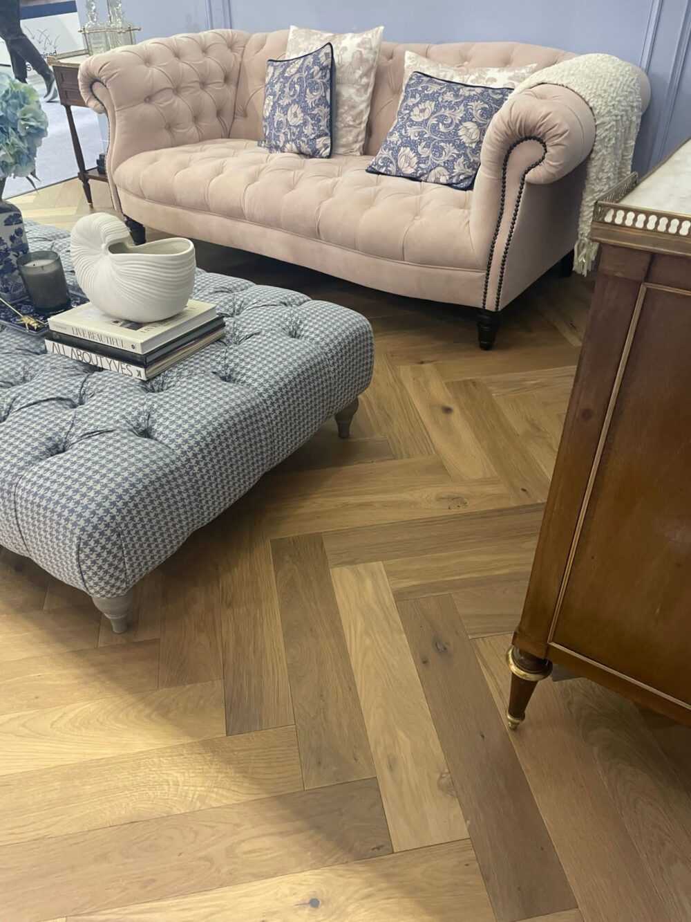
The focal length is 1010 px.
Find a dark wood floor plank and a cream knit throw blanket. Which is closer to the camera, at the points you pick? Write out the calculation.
Dark wood floor plank: pixel (320, 666), depth: about 205.6 cm
Cream knit throw blanket: pixel (609, 128), depth: about 277.4 cm
Compare the depths: 205.6 < 277.4
Answer: dark wood floor plank
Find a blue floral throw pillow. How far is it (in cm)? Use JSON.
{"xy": [439, 132], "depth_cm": 318.5}
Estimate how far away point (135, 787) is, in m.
1.872
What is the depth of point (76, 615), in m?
2.155
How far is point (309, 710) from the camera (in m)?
1.979
